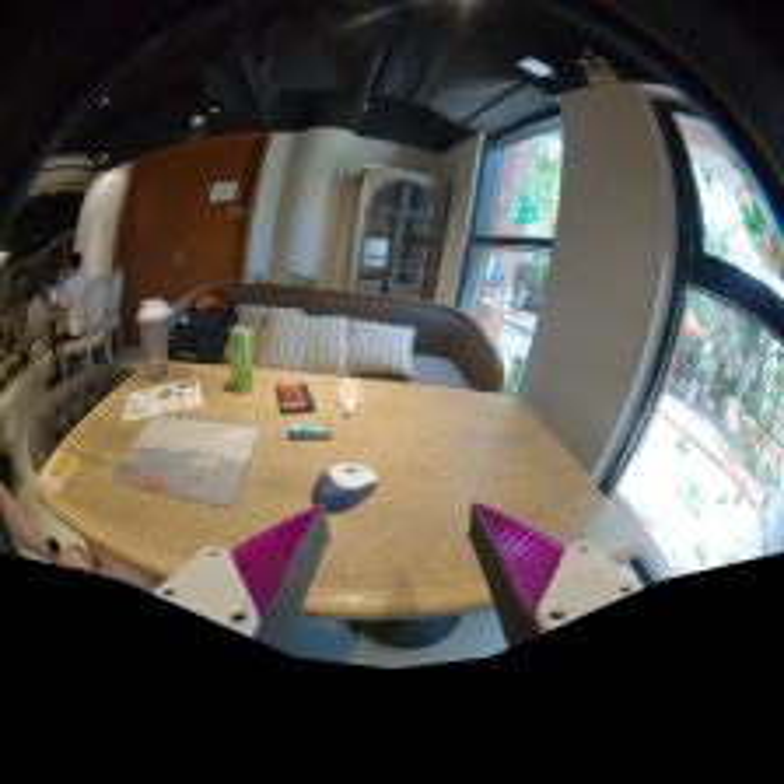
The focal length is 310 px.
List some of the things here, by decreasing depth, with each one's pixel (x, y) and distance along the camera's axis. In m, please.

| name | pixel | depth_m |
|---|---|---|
| brown sofa | [449, 348] | 1.723 |
| striped cushion | [253, 316] | 1.551 |
| striped cushion | [376, 351] | 1.481 |
| striped cushion | [295, 341] | 1.427 |
| black backpack | [201, 334] | 1.331 |
| black and red box | [292, 397] | 0.672 |
| green can | [239, 337] | 0.620 |
| clear plastic bottle | [152, 316] | 0.574 |
| teal battery | [295, 432] | 0.553 |
| grey mouse pad | [187, 460] | 0.433 |
| blue and white computer mouse | [344, 484] | 0.426 |

